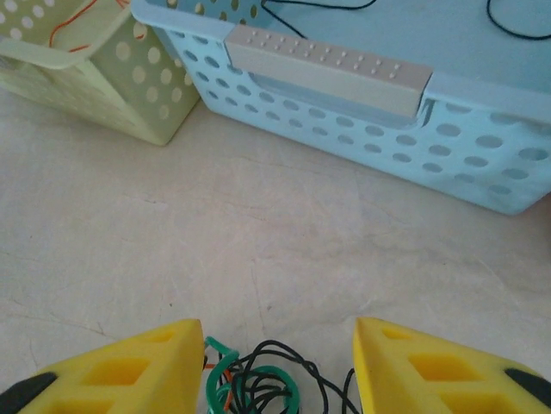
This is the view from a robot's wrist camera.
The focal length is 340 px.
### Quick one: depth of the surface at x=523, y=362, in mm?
I'd say 139 mm.

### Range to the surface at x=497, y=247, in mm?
That's 160 mm.

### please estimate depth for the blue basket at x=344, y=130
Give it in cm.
It's roughly 16.7 cm from the lens.

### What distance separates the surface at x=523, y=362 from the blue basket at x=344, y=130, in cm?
Around 12.6 cm.

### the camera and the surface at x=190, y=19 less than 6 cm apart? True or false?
false

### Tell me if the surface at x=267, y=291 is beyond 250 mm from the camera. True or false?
false

